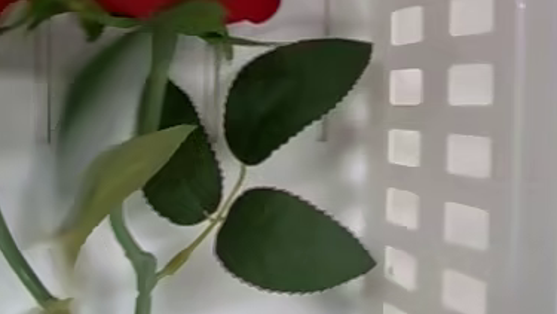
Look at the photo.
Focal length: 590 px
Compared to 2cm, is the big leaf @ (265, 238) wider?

yes

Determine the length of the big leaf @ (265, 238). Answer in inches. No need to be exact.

around 2in

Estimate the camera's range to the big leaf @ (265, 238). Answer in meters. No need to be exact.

around 0.20m

